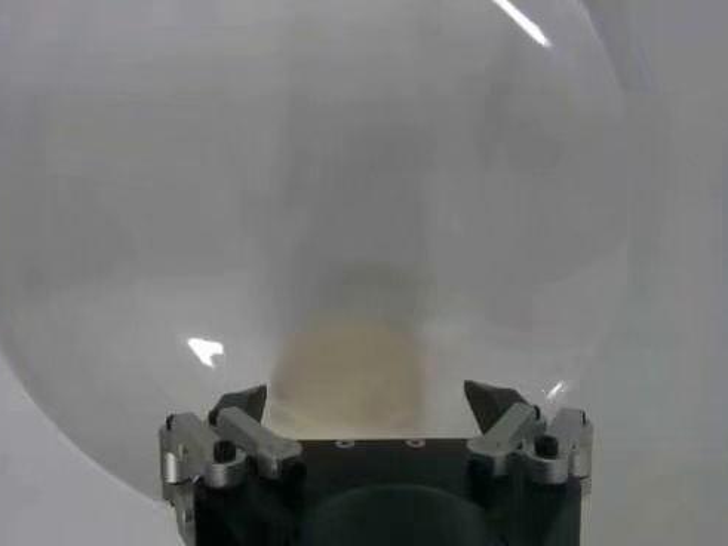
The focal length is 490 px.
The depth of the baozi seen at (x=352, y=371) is 25.6 centimeters.
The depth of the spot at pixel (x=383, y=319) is 25.6 centimeters.
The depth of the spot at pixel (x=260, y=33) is 22.3 centimeters.
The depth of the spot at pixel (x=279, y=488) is 14.4 centimeters.
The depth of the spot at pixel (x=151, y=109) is 22.2 centimeters.
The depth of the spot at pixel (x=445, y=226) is 25.4 centimeters.
